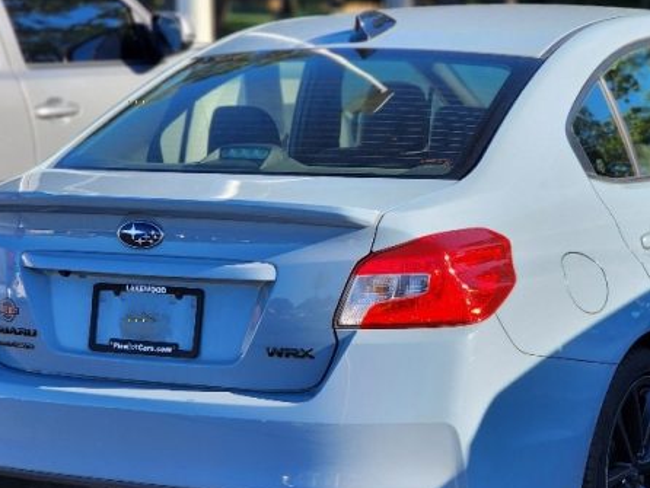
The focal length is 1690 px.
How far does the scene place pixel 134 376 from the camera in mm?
4322

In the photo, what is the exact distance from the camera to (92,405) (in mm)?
4301

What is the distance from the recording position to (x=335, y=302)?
4095mm

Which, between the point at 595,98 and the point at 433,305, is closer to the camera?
the point at 433,305

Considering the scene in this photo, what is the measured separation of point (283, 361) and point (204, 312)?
0.26 metres

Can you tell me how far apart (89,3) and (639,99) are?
3.82 meters

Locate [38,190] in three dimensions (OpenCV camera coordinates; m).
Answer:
(-0.78, -0.15, 4.64)

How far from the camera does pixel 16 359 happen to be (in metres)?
4.52

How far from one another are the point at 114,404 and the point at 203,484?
1.03 ft

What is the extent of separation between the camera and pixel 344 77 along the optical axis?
202 inches

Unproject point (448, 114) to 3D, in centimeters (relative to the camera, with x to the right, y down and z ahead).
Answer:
(35, -36, 475)

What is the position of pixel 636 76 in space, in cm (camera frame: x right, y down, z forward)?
(97, -52, 523)

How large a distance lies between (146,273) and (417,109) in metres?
1.00

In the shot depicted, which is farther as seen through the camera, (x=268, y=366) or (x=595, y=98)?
(x=595, y=98)

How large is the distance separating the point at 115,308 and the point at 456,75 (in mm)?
1263

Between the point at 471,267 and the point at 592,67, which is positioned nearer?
the point at 471,267

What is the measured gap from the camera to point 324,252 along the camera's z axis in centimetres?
413

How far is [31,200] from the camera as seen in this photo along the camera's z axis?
456 centimetres

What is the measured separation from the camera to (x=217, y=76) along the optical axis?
541cm

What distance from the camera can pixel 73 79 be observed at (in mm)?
7855

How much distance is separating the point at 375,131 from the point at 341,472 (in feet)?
3.78
